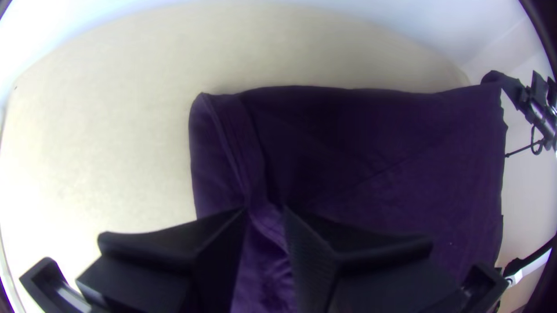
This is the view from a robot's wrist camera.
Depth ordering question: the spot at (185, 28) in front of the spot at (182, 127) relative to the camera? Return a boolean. False
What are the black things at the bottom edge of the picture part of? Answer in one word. Gripper
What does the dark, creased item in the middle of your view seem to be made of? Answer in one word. Fabric
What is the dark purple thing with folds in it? It is a piece of cloth, possibly a garment or towel.
